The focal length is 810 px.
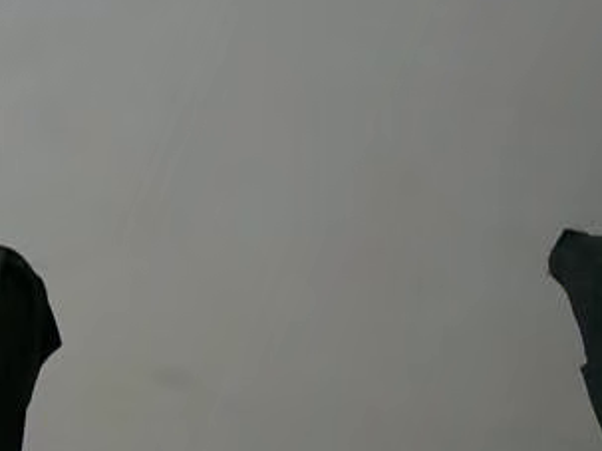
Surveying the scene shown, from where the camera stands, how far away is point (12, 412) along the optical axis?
0.09 m

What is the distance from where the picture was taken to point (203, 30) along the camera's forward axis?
0.52 metres

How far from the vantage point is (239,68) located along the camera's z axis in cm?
53.4

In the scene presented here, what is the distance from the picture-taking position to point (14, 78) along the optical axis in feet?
1.67

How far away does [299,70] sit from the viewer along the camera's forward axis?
0.54 m

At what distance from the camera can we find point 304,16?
20.66 inches

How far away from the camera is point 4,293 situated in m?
0.09

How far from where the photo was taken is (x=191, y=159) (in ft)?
1.84
